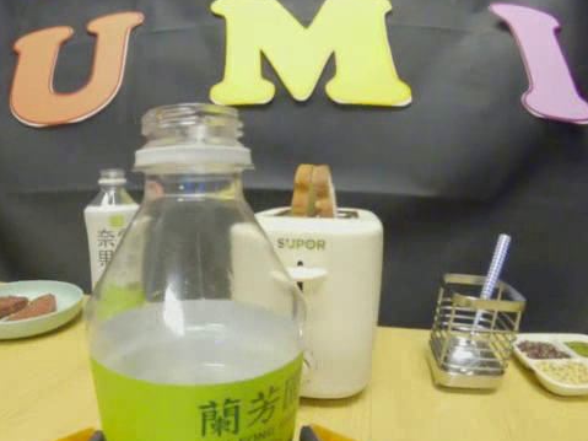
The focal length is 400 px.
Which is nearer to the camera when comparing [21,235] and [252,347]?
[252,347]

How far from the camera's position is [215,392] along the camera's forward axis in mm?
90

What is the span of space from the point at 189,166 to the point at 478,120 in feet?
1.87

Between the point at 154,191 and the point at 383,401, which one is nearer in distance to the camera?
the point at 154,191

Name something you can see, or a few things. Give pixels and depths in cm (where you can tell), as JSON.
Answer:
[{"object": "uncapped clear bottle", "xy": [195, 370]}, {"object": "wire holder", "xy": [476, 333]}, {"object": "divided dish", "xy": [576, 364]}, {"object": "cream toaster", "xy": [336, 302], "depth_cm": 29.5}]

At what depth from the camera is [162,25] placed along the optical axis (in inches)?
24.06

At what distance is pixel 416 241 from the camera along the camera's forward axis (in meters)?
0.57

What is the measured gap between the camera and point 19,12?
629 mm

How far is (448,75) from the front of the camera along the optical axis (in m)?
0.56

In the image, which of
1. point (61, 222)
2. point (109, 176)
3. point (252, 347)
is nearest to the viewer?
point (252, 347)

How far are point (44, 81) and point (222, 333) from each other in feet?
2.58

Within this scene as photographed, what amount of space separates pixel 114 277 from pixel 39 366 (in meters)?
0.34

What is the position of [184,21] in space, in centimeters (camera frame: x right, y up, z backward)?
(-16.7, 42.2, -60.9)

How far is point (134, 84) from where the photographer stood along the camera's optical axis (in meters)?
0.61

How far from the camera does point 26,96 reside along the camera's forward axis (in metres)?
0.63

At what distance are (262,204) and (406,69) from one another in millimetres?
348

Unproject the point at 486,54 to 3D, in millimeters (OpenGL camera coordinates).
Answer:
(341, 329, -547)

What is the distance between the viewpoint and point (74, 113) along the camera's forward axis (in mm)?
624
